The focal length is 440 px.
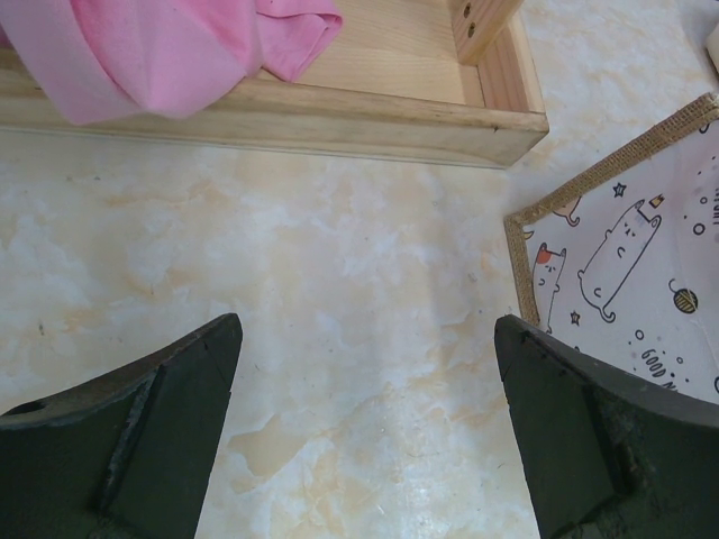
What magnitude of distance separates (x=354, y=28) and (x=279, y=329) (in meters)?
0.249

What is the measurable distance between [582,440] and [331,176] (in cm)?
25.2

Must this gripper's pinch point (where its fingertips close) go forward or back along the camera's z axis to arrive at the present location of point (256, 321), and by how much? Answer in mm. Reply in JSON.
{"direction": "forward", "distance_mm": 115}

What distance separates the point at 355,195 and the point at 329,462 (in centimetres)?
17.4

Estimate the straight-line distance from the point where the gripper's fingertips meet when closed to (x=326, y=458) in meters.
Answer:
0.138

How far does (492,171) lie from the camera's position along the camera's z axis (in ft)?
1.168

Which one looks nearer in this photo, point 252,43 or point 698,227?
point 698,227

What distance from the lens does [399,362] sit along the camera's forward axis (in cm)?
28.3

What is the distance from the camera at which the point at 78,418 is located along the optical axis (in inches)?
2.70

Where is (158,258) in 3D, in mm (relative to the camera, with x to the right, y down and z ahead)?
(-122, -7, 258)

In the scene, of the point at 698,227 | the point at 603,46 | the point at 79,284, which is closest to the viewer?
the point at 698,227

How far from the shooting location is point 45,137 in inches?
10.20

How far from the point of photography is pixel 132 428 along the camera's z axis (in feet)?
0.272

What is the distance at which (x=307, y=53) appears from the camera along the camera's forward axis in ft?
1.046

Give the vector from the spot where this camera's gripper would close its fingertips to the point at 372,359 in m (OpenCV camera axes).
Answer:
(0.004, 0.038, 0.129)

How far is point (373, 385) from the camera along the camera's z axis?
273mm

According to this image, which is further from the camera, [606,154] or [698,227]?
[606,154]

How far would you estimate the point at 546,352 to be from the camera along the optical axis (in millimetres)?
107

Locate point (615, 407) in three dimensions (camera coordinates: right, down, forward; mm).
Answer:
(44, 24, 77)

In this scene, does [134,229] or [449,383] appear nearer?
[134,229]

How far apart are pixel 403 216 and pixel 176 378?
0.236m

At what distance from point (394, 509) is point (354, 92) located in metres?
0.251

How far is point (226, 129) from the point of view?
0.274 meters

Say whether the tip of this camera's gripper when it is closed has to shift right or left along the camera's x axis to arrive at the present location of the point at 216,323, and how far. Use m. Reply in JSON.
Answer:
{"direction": "left", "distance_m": 0.047}

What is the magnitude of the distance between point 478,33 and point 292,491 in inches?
13.92

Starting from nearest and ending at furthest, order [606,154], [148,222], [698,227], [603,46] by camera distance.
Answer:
[698,227] → [148,222] → [606,154] → [603,46]

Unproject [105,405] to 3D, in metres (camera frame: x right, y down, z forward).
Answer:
(-0.046, 0.024, 0.076)
